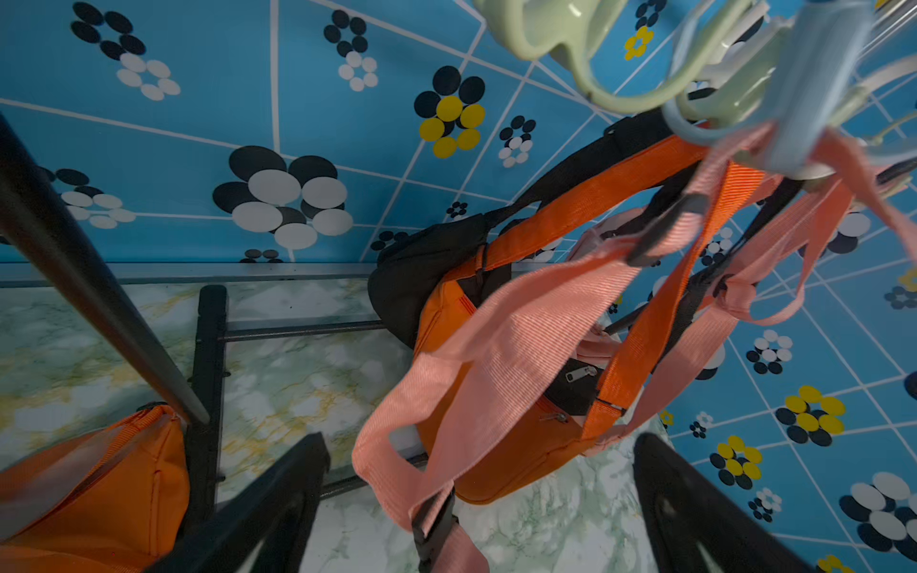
Input: In an upside-down mirrored copy of this picture, flipped only top to bottom, which half holds the part of the bag at (93, 498): right or left?
[A] left
[B] right
Output: [A]
Input: Would tapping the bag at (93, 498) from the left move it closer to the middle of the image?
[A] yes
[B] no
Output: [A]
